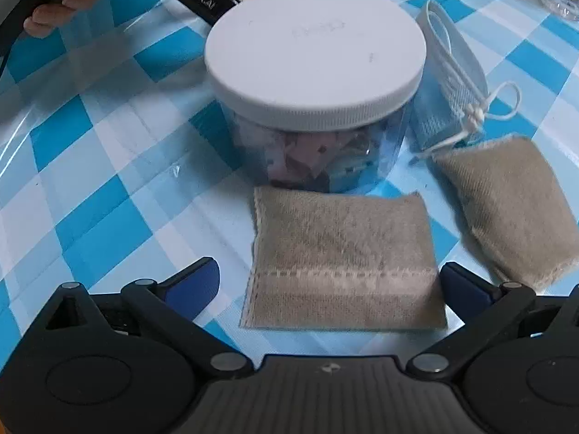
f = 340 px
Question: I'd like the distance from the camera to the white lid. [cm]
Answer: 12.5 centimeters

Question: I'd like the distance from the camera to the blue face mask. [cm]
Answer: 16.7 centimeters

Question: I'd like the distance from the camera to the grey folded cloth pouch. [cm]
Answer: 13.3 centimeters

